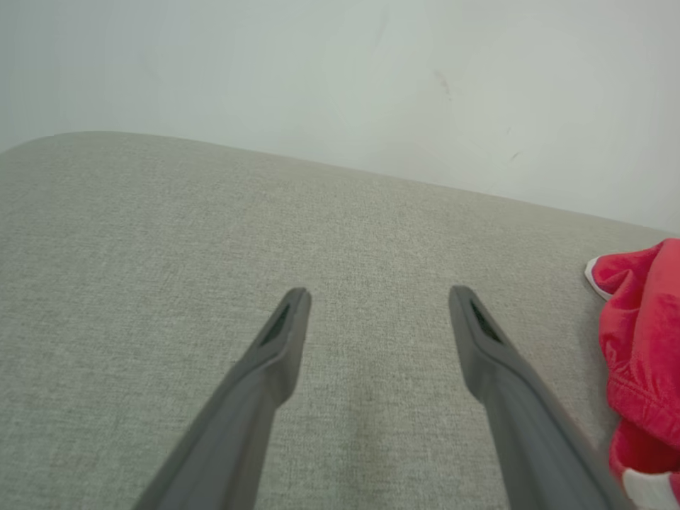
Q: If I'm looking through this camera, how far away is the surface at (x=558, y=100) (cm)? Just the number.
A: 52.4
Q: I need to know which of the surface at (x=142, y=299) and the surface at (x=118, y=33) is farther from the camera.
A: surface at (x=118, y=33)
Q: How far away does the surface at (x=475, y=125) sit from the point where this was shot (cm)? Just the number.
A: 55.0
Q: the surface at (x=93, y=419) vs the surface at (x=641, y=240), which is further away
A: surface at (x=641, y=240)
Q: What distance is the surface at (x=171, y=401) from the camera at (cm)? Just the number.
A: 14.8
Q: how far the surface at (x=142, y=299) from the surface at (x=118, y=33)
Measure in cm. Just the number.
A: 50.4
